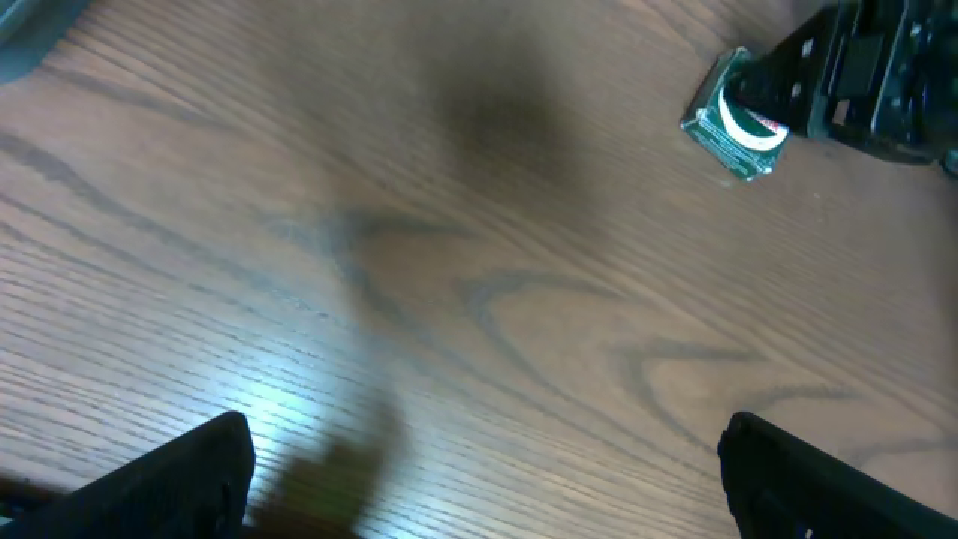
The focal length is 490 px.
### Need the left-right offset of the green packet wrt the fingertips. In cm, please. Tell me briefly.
Close to 16.3 centimeters to the right.

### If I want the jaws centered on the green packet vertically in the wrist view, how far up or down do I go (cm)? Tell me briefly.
About 1.5 centimeters up.

